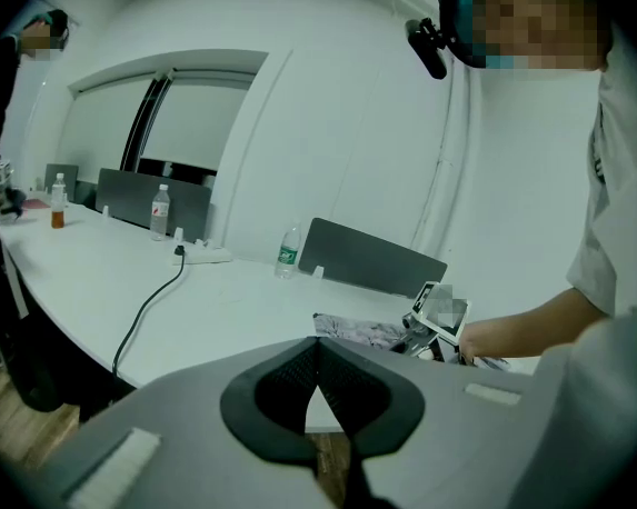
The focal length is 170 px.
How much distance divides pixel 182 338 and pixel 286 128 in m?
0.85

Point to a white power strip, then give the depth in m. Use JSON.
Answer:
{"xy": [202, 252], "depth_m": 0.520}

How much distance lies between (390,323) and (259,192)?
0.76 m

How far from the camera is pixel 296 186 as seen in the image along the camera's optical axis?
73.6cm

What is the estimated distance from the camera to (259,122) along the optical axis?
2.082 feet

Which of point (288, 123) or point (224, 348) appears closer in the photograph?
point (224, 348)

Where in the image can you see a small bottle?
[58, 215]

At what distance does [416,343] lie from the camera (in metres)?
0.21

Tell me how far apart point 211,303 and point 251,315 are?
9.8cm

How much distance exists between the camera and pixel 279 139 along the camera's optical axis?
0.67 meters

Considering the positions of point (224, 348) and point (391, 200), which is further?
point (391, 200)

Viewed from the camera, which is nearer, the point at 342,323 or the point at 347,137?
the point at 342,323

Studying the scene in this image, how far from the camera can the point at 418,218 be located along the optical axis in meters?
0.87

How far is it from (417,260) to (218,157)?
1.20 meters

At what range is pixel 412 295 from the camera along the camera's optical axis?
0.83 meters

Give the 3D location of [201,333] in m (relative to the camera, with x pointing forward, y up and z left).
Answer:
(0.250, -0.144, 0.212)

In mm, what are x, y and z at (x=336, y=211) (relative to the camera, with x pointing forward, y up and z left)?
(794, 207, -86)

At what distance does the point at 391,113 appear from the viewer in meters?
0.70

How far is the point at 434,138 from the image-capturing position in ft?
2.50

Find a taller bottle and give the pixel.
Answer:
[158, 210]
